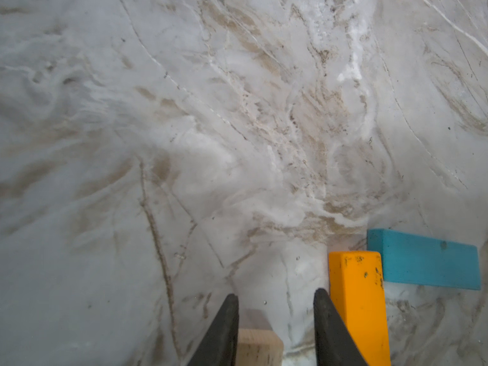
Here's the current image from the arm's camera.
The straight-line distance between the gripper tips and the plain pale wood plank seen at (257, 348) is 2.6 centimetres.
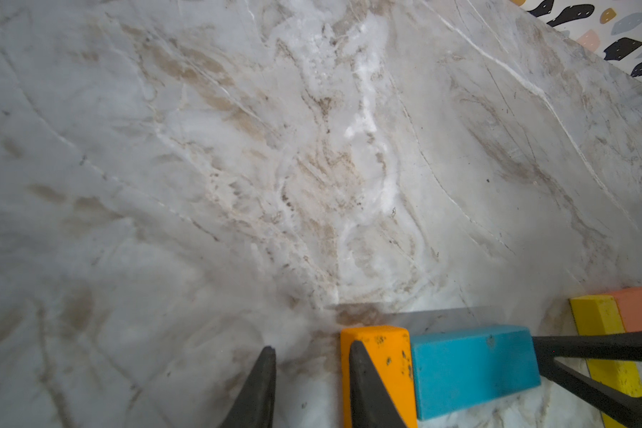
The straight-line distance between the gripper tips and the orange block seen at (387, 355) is 3.7 centimetres.
